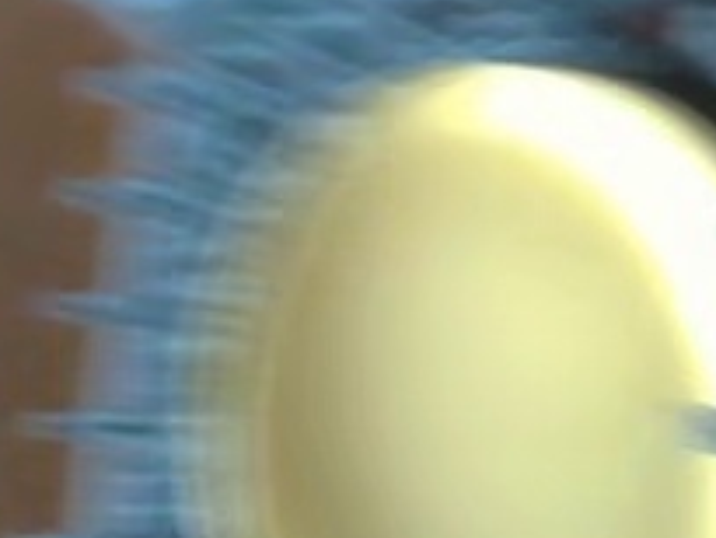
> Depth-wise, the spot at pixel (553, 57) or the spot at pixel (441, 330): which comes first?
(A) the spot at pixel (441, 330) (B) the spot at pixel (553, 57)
(A) the spot at pixel (441, 330)
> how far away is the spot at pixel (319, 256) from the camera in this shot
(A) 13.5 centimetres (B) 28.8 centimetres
(B) 28.8 centimetres
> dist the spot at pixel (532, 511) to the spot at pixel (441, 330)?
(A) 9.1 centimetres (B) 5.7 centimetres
(B) 5.7 centimetres
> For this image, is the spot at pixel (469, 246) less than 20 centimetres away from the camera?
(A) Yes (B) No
(B) No
